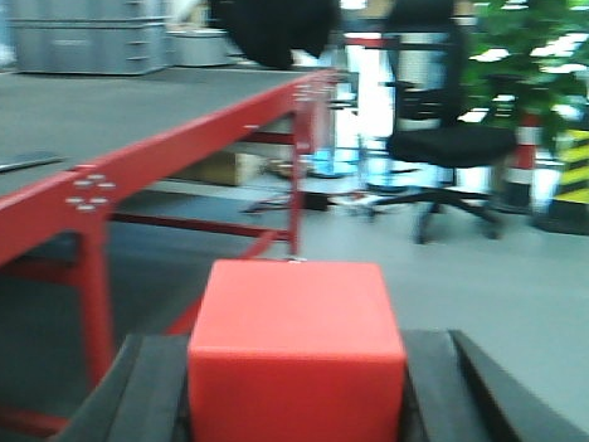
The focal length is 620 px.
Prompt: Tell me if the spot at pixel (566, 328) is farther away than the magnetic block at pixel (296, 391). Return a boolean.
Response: true

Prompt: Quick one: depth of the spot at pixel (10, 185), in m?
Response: It's roughly 1.08 metres from the lens.

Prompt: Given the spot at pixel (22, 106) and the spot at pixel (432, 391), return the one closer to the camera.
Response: Closer: the spot at pixel (432, 391)

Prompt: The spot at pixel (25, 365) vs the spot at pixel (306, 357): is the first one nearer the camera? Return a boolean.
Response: false

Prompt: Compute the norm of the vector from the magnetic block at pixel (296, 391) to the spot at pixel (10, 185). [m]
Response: Just about 1.10 metres.

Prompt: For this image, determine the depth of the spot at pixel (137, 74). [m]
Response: The spot at pixel (137, 74) sits about 2.61 metres away.

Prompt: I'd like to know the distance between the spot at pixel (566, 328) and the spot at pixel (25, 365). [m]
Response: Just about 1.77 metres.

